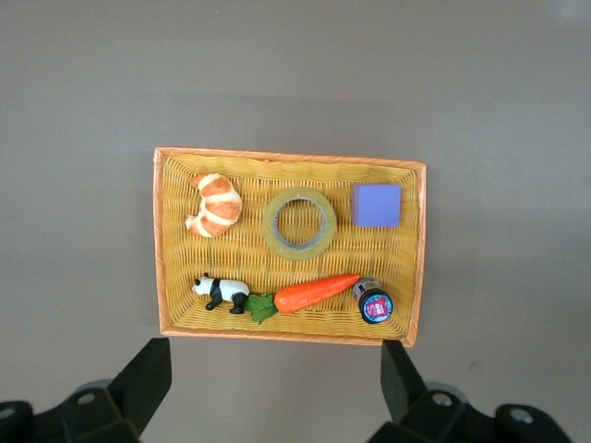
remaining end effector advance to the tape? Tell me briefly. Answer: Something like 378 millimeters.
